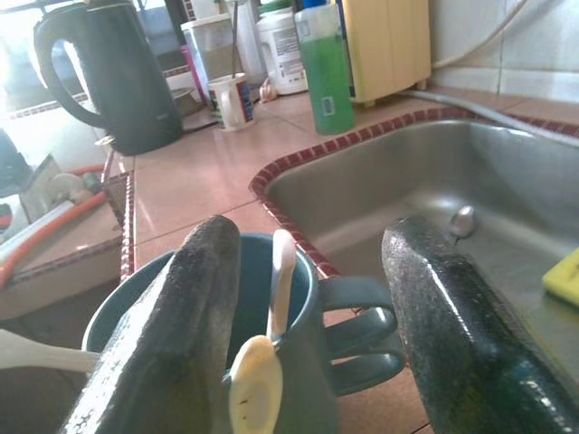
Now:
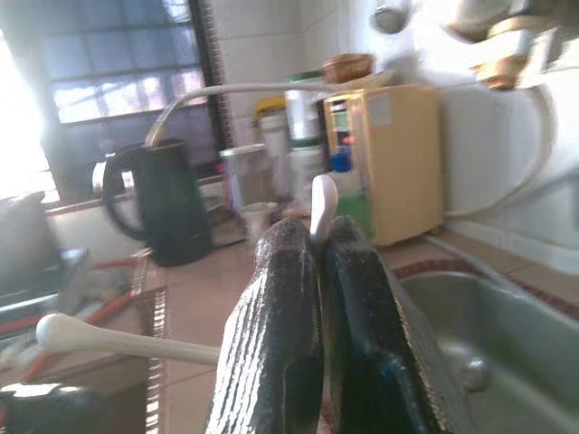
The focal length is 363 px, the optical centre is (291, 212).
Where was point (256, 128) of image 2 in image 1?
[219, 3]
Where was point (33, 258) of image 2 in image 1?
out of view
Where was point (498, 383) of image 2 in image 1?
[487, 228]
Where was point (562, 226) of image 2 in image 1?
[567, 44]
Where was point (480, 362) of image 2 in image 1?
[470, 209]
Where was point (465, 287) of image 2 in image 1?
[455, 133]
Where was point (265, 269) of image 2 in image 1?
on the gripper
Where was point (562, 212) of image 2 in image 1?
[569, 26]
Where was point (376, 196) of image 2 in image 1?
[356, 41]
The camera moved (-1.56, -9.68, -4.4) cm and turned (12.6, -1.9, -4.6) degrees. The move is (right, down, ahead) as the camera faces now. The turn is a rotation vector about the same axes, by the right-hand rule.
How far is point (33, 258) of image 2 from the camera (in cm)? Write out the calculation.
Match in image 1: out of view, so can't triangulate
Estimated depth ≈ 87.3 cm
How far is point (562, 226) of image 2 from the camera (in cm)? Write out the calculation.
Match in image 1: (567, 44)
Lens distortion: small
Without the rotation = (567, 44) rotated by (-12.6, 1.9, 4.6) degrees = (576, 152)
Disparity in y = 152 − 226 = -74 px
Pixels from centre = 152 − 212 = -60 px
Depth = (focal length × move down − pixels from centre × move ahead) ÷ disparity = (363 × (-9.68) − (-60) × (-4.4)) ÷ (-74) = (-3513.84 − 264) ÷ (-74) = -3777.84 ÷ (-74) = 51.1 cm
